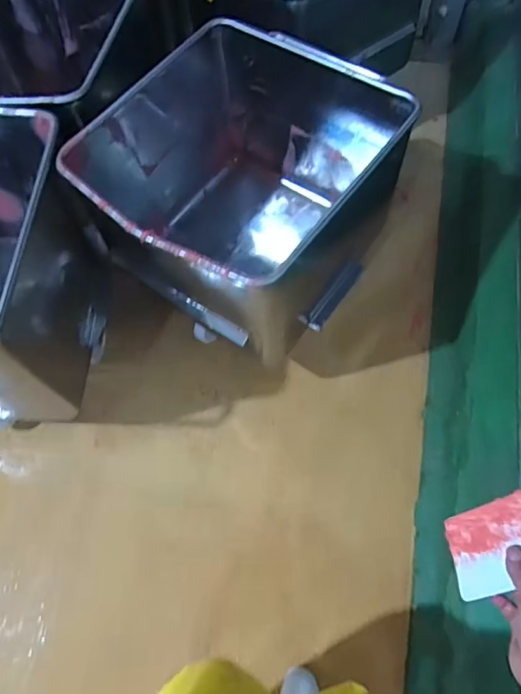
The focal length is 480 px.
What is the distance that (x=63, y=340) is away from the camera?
1.280 metres

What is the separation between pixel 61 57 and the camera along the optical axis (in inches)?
70.33

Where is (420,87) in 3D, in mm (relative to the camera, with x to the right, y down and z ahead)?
(652, -1060, 1954)

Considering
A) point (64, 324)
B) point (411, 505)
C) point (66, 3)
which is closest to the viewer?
point (64, 324)

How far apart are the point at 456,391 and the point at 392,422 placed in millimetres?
215

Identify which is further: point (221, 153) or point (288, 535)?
point (221, 153)

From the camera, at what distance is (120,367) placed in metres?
1.585

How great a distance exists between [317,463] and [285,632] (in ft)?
1.586

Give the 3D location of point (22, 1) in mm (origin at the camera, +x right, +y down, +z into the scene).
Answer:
(-818, -1189, 1649)

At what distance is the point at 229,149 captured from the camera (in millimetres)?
1687

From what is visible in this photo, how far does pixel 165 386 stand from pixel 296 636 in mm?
835

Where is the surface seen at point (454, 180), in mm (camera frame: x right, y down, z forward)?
(814, -699, 2015)

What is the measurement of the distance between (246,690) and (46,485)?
1041 millimetres

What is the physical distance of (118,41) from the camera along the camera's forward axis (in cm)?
139.1

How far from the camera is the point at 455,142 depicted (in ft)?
6.937

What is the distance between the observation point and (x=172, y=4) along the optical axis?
171.6 cm

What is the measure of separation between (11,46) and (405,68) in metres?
1.480

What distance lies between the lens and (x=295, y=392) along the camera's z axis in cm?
157.7

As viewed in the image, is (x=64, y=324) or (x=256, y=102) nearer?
(x=64, y=324)

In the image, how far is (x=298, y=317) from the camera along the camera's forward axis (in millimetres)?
1392

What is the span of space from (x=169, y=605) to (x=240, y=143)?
59.15 inches

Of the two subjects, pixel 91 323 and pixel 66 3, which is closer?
pixel 91 323

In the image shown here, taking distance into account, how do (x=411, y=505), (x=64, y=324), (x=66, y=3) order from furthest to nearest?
1. (x=66, y=3)
2. (x=411, y=505)
3. (x=64, y=324)
